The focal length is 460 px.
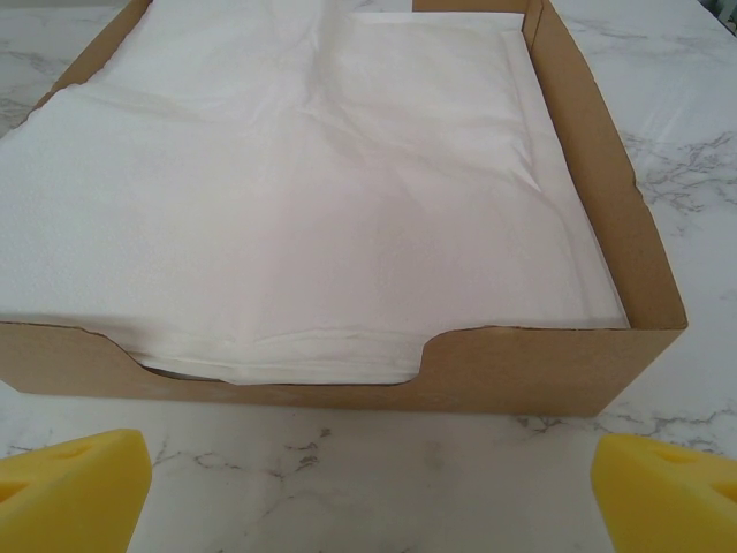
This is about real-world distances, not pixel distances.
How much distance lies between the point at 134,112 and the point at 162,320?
9.6 centimetres

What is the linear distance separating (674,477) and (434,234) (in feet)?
0.29

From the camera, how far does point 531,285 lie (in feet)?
0.44

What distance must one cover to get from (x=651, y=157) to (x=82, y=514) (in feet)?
0.89

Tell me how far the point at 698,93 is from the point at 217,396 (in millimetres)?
312

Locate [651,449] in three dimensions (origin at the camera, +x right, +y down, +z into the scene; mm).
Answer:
(50, 30, 80)

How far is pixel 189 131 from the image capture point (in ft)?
0.56

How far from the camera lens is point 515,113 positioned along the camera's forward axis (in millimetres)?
196

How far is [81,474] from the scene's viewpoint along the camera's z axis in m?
0.07

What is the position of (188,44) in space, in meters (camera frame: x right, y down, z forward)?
(-0.083, -0.109, 0.208)

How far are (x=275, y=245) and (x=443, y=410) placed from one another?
0.254ft

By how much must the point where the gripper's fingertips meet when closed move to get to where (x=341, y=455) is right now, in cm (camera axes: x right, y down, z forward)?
(-0.9, 2.2, 5.4)

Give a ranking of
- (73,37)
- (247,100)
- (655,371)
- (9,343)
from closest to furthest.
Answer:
1. (9,343)
2. (655,371)
3. (247,100)
4. (73,37)

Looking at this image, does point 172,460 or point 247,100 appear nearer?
point 172,460

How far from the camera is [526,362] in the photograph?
12.3 cm

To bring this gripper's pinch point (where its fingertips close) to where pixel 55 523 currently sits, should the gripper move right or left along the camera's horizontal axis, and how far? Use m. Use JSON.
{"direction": "left", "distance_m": 0.048}

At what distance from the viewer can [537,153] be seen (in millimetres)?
181

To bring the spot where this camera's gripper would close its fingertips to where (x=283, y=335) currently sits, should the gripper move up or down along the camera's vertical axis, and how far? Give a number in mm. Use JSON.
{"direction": "up", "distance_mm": 19}

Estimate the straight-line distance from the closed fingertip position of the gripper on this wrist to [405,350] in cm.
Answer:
3.7

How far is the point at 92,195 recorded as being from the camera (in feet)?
0.49

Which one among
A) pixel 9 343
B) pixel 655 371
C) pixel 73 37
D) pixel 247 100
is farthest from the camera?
pixel 73 37

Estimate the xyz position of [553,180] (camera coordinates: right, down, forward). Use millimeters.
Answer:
(69, -38, 170)

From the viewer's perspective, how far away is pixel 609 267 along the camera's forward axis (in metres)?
0.14

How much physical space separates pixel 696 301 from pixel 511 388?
3.97 inches

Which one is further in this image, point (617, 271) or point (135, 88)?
point (135, 88)

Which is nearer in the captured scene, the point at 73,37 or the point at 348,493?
the point at 348,493

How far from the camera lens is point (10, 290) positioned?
0.12 meters
